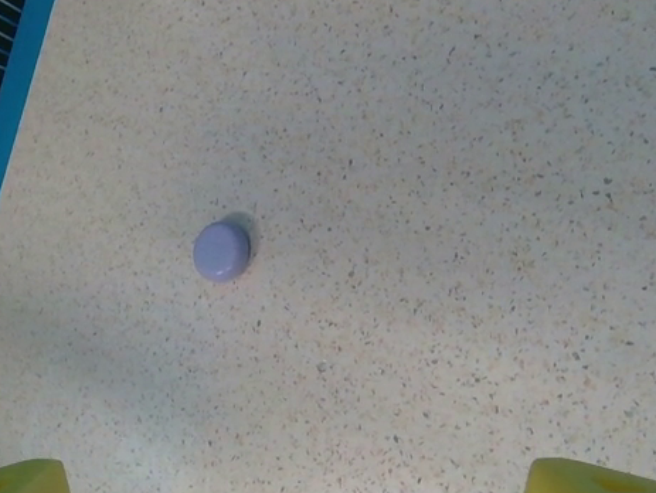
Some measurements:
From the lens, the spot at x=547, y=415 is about 33 centimeters away.
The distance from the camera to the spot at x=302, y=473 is 39 centimeters.
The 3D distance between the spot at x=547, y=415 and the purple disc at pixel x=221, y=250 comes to 26 centimeters.
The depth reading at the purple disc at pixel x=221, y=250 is 43 centimeters.
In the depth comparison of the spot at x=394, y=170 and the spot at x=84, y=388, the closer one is the spot at x=394, y=170.
